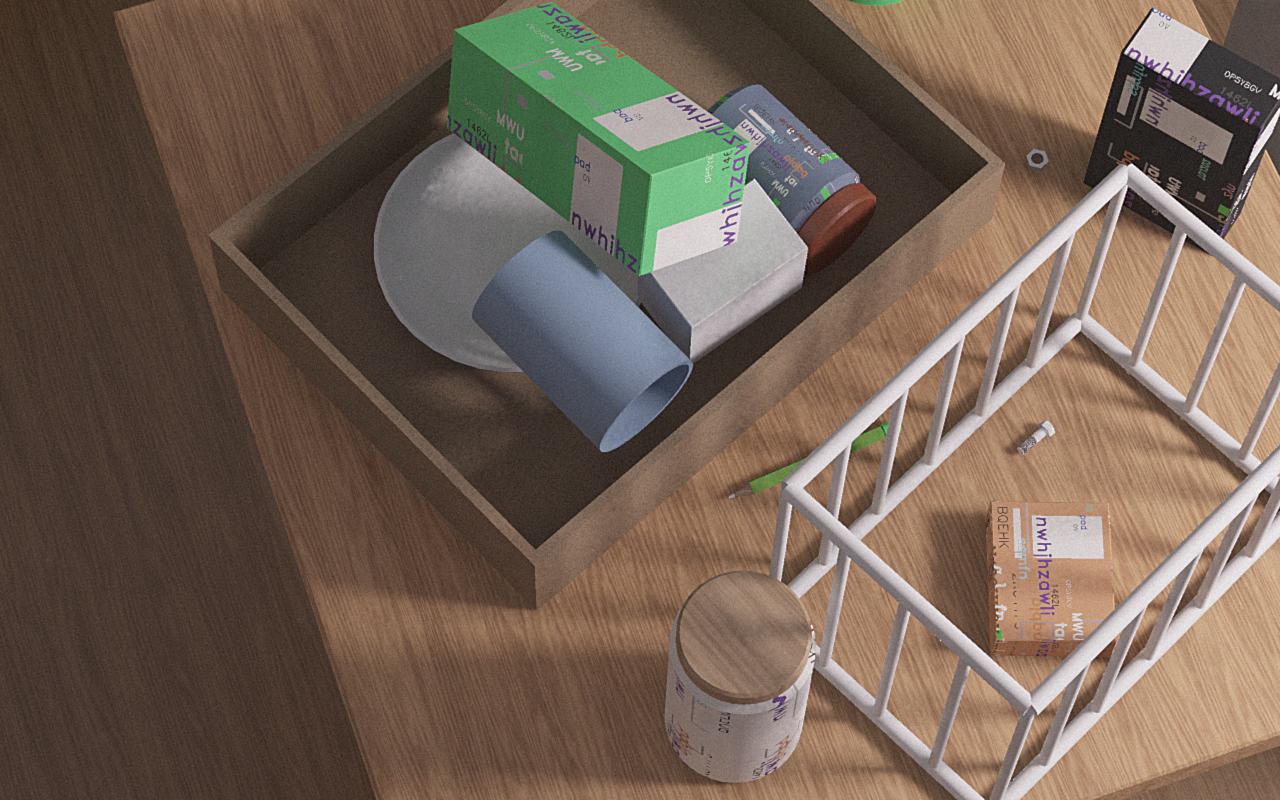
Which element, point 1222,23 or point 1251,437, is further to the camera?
point 1222,23

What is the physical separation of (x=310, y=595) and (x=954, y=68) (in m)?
0.557

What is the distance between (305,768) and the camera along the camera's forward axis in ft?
8.574

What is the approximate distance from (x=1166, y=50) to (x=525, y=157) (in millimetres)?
394

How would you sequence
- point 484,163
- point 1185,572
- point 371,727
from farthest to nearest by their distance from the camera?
1. point 484,163
2. point 371,727
3. point 1185,572

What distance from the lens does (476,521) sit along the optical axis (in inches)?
78.05

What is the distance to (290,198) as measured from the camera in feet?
6.767

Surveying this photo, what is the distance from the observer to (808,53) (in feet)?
7.098

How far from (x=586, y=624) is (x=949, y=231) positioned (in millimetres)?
342

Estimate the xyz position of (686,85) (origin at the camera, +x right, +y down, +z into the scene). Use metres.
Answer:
(0.031, -0.208, 2.165)

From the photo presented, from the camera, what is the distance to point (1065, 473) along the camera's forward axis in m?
2.056

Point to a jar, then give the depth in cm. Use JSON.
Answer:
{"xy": [798, 174], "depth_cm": 205.5}

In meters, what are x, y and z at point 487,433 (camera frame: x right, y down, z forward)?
(-0.096, 0.021, 2.058)

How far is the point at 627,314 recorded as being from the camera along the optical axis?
194.5 cm

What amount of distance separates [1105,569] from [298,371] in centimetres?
52.0

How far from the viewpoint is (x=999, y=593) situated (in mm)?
1992

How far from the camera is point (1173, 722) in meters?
1.989

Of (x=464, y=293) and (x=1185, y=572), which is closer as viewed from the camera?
(x=1185, y=572)
